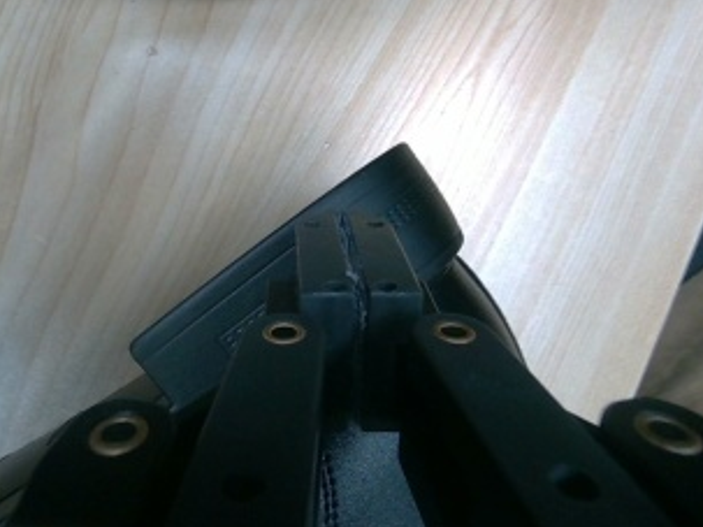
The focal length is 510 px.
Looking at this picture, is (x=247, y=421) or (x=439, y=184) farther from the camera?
(x=439, y=184)

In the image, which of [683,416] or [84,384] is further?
[84,384]

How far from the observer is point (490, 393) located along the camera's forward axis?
2.61 inches

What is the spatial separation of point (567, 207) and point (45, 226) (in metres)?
0.20

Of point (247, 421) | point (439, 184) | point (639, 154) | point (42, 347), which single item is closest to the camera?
point (247, 421)

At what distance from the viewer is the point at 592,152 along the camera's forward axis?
22.0 cm

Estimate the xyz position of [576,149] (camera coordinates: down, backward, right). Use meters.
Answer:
(-0.048, -0.219, 0.093)

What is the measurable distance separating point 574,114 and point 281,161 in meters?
0.12

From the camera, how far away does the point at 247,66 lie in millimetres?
189

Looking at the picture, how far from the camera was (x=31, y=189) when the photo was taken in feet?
0.55

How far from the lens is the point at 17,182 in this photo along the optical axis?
0.17 meters

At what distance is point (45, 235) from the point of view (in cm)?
16.8

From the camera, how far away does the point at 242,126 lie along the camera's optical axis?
0.613ft

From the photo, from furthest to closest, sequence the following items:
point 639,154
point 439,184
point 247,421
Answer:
point 639,154
point 439,184
point 247,421

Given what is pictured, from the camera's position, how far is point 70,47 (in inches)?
6.84

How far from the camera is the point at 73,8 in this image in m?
0.17

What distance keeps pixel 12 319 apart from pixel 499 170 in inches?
7.55

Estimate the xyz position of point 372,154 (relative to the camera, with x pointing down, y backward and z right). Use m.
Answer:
(-0.043, -0.198, 0.008)

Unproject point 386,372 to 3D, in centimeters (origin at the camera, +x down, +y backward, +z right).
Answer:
(1.9, -8.8, 0.6)

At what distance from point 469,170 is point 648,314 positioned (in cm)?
9.7

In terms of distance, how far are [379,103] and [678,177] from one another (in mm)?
135

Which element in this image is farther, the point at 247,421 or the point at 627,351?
the point at 627,351

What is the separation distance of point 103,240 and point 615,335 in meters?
0.20
